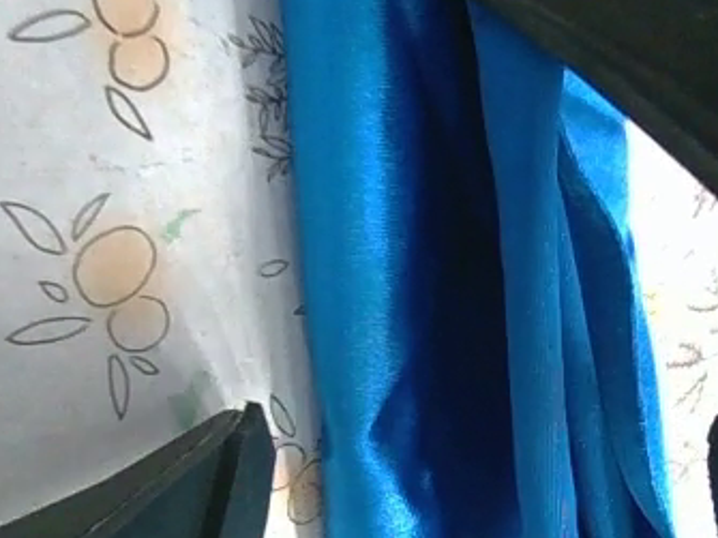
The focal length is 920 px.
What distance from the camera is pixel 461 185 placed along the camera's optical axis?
16.2 cm

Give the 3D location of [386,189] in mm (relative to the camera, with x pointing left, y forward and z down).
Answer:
(-5, 151, -13)

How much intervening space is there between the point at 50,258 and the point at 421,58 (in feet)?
0.21

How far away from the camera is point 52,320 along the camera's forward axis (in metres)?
0.14

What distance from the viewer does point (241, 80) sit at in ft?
0.49

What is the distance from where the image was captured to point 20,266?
0.13 meters

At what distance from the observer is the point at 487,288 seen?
17.3 cm

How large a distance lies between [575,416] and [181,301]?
6.9 cm

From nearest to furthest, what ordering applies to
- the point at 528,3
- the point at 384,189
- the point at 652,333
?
1. the point at 528,3
2. the point at 384,189
3. the point at 652,333

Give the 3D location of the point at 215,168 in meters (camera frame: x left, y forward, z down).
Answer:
(0.021, 0.148, -0.015)

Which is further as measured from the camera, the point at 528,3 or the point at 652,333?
the point at 652,333

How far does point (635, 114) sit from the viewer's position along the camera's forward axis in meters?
0.12

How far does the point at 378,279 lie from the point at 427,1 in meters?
0.04

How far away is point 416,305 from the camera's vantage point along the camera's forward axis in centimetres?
16.2

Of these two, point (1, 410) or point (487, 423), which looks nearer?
point (1, 410)

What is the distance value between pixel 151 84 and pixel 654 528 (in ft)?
0.38

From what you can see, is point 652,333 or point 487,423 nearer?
point 487,423

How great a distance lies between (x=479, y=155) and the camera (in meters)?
0.16

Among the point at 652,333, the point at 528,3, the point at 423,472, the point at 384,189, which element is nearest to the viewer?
the point at 528,3

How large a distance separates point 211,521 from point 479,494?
7.4 cm

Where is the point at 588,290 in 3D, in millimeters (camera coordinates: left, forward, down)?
(-41, 160, 4)

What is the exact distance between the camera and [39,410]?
13.6 centimetres

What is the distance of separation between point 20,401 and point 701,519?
252mm
